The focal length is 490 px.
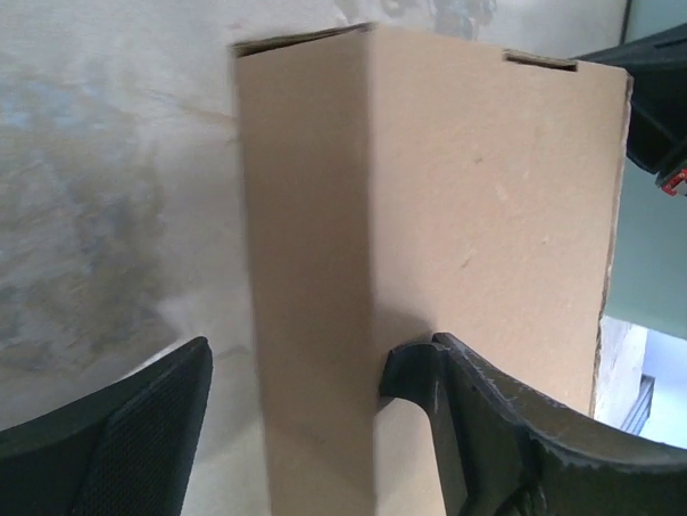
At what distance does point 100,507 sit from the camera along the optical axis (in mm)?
72

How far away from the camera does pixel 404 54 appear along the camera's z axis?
122mm

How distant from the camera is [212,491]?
0.574 feet

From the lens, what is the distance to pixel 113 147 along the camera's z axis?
13.3 cm

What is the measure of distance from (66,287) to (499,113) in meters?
0.14

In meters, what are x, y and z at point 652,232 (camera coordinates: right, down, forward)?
(0.256, -0.021, 0.398)

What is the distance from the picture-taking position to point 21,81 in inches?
4.54

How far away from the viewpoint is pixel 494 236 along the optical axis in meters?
0.17

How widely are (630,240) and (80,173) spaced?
42.3 cm

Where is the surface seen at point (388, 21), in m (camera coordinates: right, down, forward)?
(0.019, -0.099, 0.204)

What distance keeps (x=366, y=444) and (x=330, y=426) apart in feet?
0.05

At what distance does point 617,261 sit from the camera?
0.42 m

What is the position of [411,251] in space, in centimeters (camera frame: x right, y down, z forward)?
(1.9, -0.2, 13.8)

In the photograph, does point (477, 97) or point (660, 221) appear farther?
point (660, 221)

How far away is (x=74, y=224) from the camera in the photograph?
0.13m

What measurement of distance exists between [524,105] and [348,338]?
100mm

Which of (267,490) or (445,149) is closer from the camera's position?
(445,149)

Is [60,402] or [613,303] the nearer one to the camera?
[60,402]

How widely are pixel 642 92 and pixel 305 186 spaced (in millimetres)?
203

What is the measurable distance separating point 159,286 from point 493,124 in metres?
0.12

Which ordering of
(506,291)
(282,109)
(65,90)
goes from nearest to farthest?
(65,90)
(282,109)
(506,291)

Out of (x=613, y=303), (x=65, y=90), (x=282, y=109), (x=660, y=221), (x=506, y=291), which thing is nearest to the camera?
(x=65, y=90)

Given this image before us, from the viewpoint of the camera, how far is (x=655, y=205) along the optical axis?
395 millimetres
